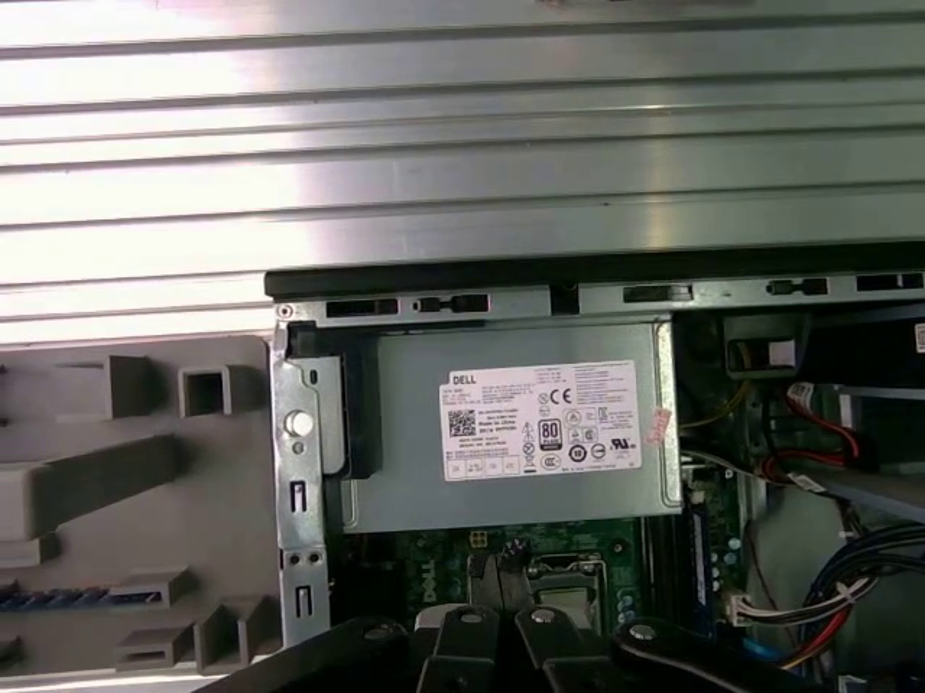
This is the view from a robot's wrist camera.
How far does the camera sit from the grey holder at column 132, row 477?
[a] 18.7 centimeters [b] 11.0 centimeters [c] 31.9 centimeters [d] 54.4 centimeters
[c]
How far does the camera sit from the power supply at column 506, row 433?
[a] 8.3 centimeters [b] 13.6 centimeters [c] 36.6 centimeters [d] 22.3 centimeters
[d]
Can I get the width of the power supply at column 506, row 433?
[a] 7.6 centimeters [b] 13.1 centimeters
[a]
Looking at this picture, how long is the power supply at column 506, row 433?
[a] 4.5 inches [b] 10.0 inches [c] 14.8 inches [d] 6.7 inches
[a]
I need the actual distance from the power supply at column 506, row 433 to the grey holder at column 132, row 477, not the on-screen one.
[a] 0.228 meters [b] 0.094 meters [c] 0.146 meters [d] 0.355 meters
[a]
